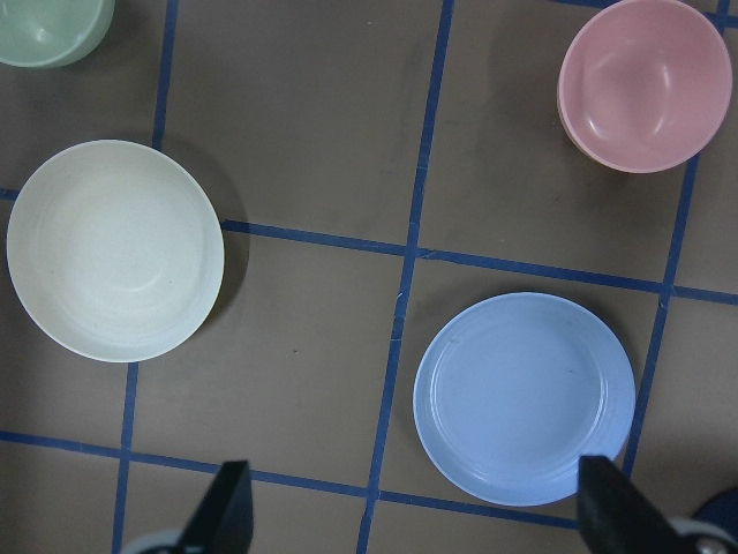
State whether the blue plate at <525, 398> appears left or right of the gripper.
right
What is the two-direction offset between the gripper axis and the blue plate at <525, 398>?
right by 13.3 centimetres, then down by 9.6 centimetres
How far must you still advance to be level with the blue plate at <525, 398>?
34.2 centimetres
